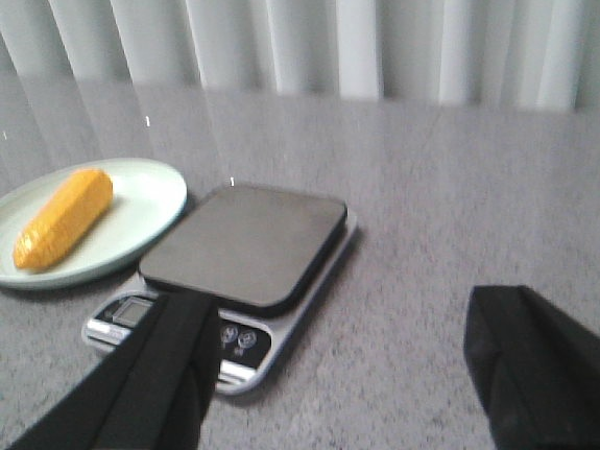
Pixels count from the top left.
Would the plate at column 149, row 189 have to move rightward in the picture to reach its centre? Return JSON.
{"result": "yes"}
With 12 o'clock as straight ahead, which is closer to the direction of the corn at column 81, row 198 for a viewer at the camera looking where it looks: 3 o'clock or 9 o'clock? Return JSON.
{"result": "9 o'clock"}
